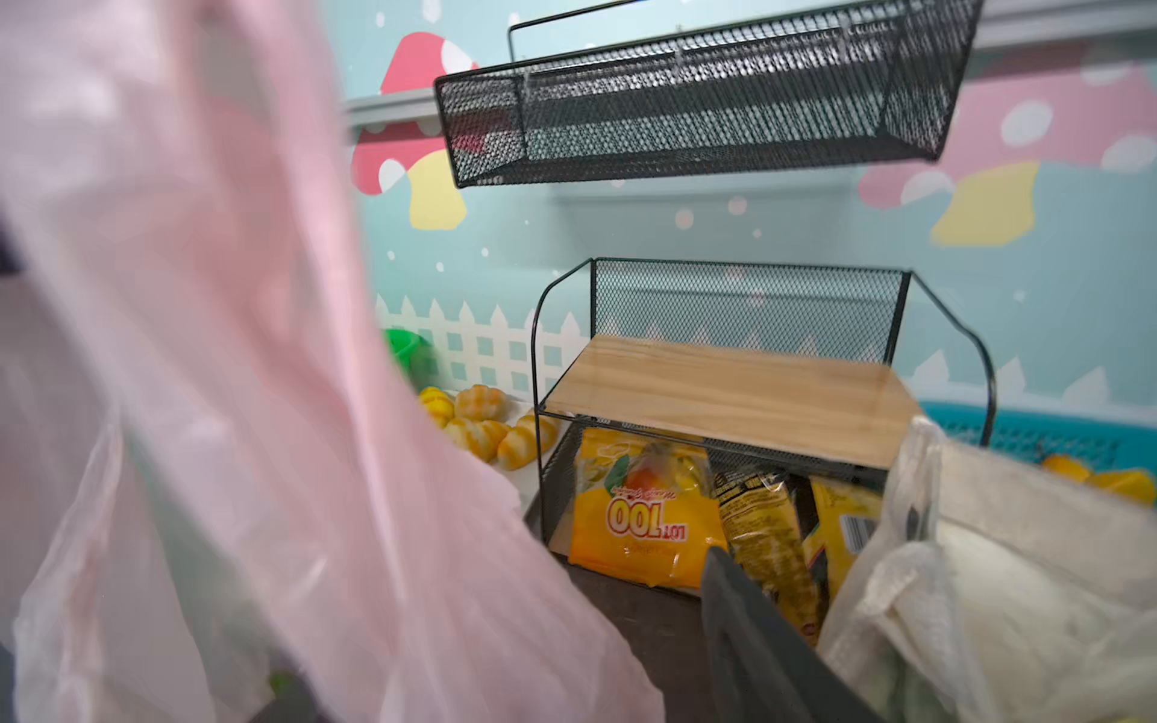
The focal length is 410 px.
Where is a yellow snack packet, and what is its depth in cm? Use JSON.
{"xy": [648, 531], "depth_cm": 33.7}
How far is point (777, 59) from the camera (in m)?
0.363
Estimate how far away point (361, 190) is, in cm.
64.5
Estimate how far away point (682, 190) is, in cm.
46.8
